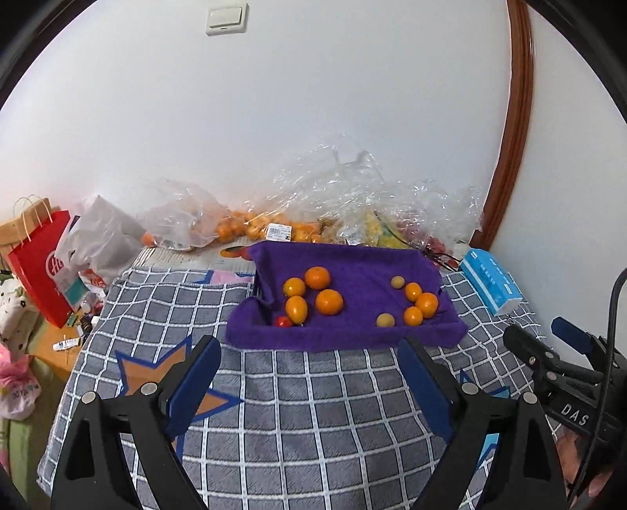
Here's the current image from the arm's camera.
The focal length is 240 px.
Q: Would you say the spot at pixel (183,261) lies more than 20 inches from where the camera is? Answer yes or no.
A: no
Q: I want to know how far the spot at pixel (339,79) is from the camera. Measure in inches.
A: ~15.4 inches
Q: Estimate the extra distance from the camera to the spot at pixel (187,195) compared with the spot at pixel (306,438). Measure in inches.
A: ~5.3 inches
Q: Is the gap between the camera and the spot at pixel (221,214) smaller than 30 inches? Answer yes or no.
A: yes
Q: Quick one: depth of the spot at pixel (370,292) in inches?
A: ~16.4 inches
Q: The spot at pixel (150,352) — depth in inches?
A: ~10.7 inches
